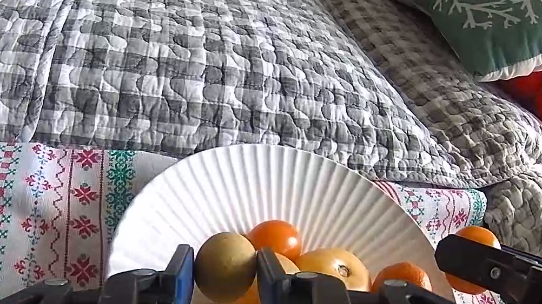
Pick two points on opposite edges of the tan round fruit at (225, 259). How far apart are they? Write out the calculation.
True size ≈ 2.6 cm
Edges: (225, 232), (225, 302)
Size in pixels = 302 - 232 = 70 px
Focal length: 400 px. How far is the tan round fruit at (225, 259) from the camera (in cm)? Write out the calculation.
Depth = focal length × true size / size in pixels = 400 × 2.6 / 70 = 14.9 cm
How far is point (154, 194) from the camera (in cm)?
22.2
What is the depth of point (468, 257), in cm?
13.7
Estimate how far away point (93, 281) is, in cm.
21.0
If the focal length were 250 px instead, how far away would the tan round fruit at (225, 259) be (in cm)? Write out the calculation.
Depth = focal length × true size / size in pixels = 250 × 2.6 / 70 = 9.3 cm
